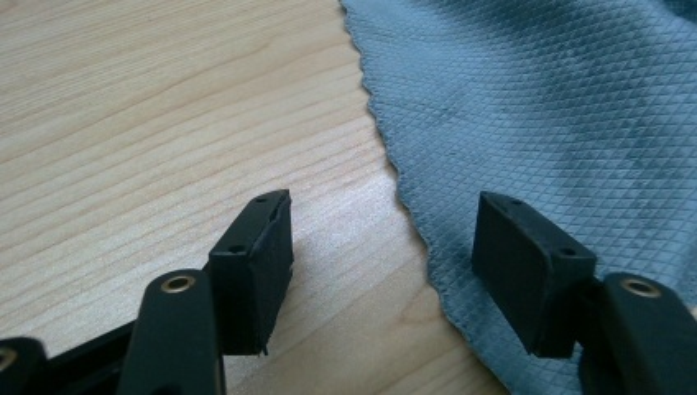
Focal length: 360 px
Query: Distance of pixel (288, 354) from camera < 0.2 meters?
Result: Yes
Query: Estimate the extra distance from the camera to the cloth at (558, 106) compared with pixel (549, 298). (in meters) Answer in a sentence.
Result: Depth-wise, the cloth at (558, 106) exceeds pixel (549, 298) by 0.07 meters.
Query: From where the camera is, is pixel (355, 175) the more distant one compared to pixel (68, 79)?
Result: No
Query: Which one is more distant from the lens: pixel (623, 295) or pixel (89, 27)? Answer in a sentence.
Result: Given pixel (623, 295) and pixel (89, 27), the farther one from the lens is pixel (89, 27).
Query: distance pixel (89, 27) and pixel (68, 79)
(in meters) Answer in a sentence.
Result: Pixel (89, 27) and pixel (68, 79) sit about 0.04 meters from each other.
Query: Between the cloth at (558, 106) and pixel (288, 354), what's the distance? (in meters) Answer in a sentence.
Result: In the real scene, the cloth at (558, 106) and pixel (288, 354) are separated by 0.13 meters, point to point.
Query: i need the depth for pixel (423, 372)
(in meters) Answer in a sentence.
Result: The distance between the lens and pixel (423, 372) is 0.09 meters.
